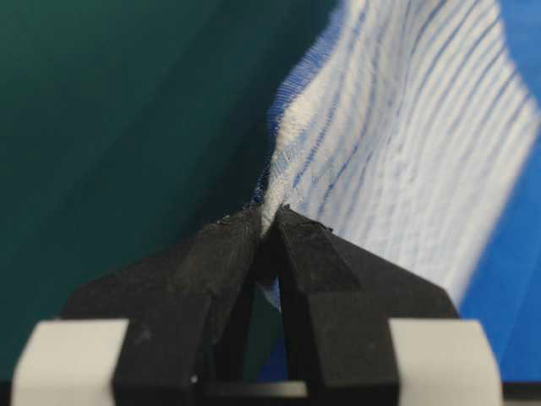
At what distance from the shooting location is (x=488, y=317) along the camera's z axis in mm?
342

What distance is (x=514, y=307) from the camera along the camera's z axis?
1.119 feet

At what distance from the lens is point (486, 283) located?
35.9 cm

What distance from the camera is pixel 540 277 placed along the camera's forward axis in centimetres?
34.8

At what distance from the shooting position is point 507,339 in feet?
1.07
